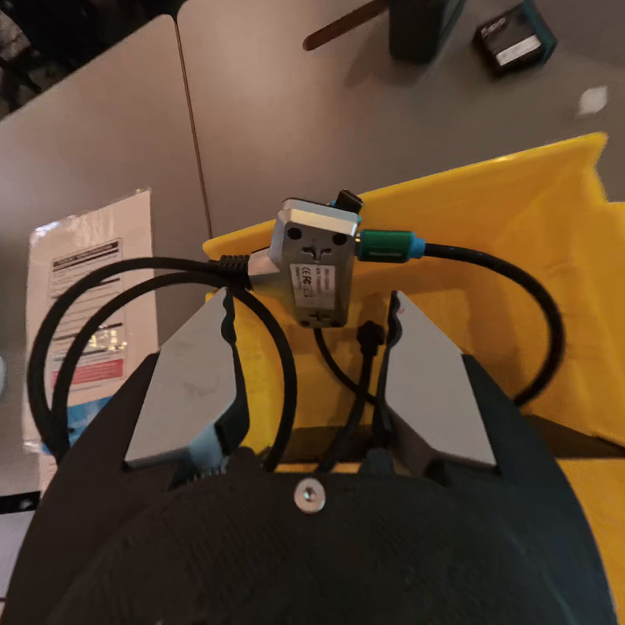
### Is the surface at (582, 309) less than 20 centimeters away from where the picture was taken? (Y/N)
Y

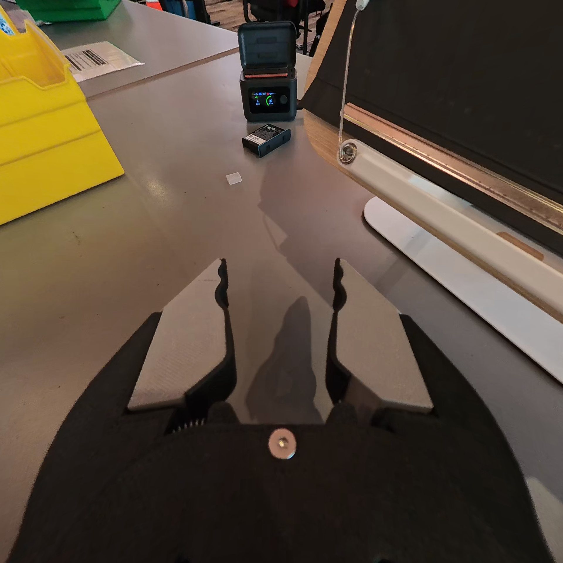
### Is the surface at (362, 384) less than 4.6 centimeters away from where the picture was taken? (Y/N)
N

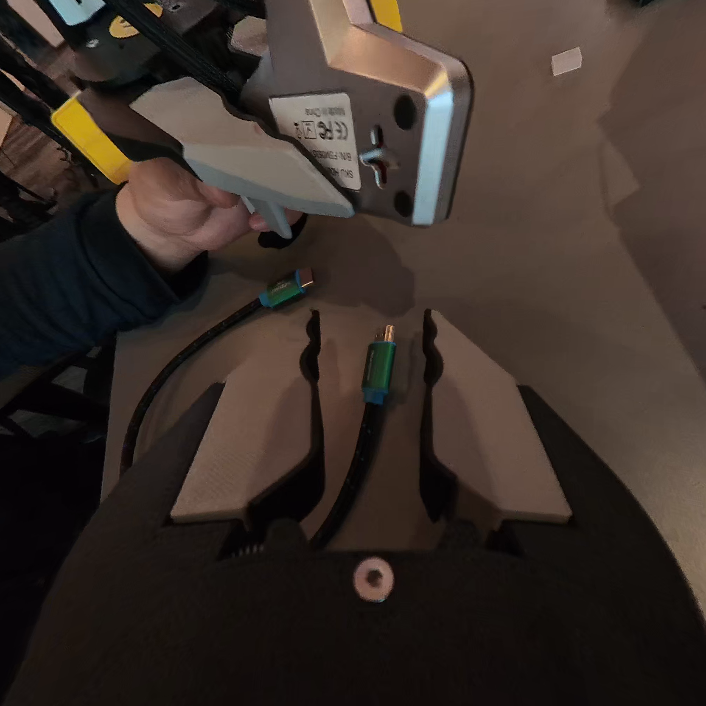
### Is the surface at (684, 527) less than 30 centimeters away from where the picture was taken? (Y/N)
Y

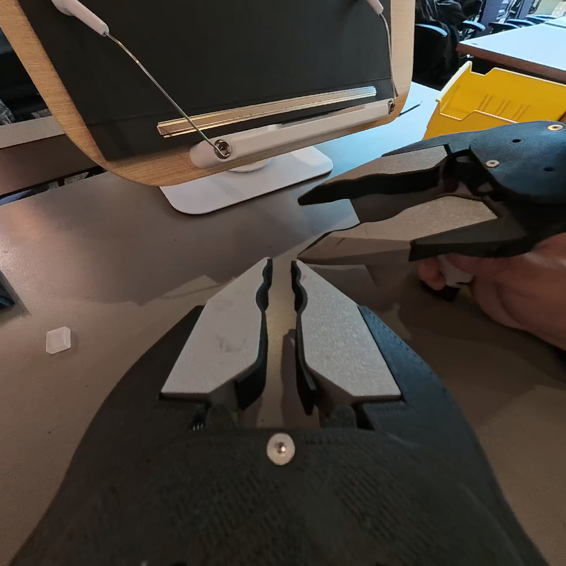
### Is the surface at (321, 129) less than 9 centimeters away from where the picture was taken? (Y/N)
N

